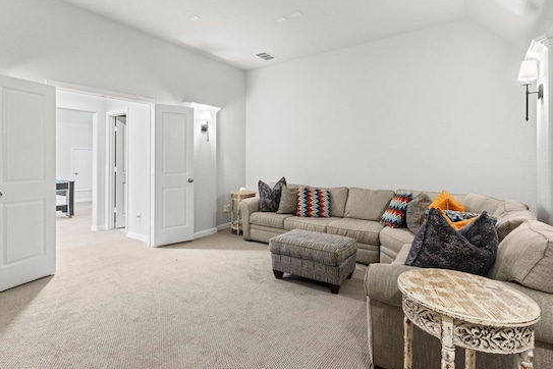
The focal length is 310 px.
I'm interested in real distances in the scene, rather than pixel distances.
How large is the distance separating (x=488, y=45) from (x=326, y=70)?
7.21 ft

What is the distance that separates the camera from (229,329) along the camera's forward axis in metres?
2.38

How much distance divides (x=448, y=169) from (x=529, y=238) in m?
2.79

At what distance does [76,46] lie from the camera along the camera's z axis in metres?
3.57

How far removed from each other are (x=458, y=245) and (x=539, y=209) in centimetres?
224

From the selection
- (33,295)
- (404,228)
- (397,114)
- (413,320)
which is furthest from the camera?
(397,114)

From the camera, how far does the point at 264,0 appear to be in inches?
137

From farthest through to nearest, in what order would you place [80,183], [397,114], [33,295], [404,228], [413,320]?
1. [80,183]
2. [397,114]
3. [404,228]
4. [33,295]
5. [413,320]

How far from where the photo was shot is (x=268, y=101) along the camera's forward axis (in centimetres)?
590

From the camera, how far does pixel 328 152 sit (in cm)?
529

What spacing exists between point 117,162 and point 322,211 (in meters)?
3.89

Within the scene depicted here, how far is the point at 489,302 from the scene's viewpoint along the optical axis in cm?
136

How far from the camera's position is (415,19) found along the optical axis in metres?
4.09

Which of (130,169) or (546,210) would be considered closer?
(546,210)

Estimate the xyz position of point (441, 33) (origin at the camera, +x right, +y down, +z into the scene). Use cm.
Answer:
(221, -204, 425)

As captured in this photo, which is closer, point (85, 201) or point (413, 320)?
point (413, 320)

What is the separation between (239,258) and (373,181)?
7.69 feet

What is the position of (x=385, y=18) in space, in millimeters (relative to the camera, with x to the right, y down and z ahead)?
(1400, -2145, 4036)

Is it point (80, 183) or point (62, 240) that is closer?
point (62, 240)

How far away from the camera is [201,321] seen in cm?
249

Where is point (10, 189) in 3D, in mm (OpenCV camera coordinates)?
(-2651, 44, 2951)

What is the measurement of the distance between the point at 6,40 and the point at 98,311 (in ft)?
9.42

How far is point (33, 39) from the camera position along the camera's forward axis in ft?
10.4
